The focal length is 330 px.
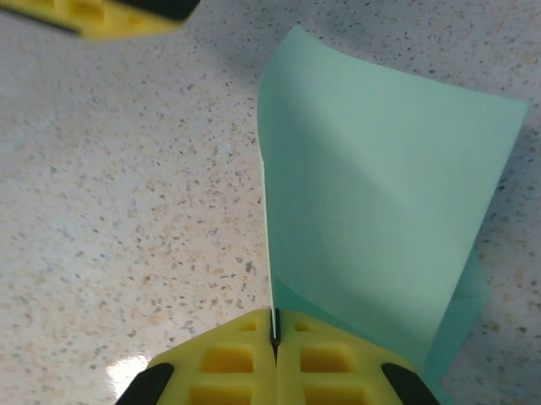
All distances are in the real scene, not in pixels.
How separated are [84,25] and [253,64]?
132 millimetres

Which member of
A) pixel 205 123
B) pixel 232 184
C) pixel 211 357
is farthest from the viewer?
pixel 205 123

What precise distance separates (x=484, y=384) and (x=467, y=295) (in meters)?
0.030

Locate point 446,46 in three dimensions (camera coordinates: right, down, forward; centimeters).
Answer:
(9.9, -9.0, 18.5)

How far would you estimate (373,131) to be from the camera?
0.169m

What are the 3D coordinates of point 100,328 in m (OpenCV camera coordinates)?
(-0.081, 0.058, 0.154)

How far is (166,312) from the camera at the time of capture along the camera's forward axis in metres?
0.150

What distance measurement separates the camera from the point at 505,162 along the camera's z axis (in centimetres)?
14.4

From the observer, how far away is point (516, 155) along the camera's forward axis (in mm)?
146

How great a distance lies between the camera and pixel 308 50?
211 millimetres

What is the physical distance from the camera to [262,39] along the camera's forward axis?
0.749 ft

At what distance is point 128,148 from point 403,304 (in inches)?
7.05

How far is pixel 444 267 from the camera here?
0.129 metres

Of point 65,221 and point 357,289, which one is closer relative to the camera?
point 357,289

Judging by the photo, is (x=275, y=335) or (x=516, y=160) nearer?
(x=275, y=335)

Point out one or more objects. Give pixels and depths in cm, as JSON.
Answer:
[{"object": "folded mint-green paper", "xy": [372, 211], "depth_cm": 14.8}]

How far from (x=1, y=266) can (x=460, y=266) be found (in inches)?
9.27

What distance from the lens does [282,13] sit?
0.237 metres
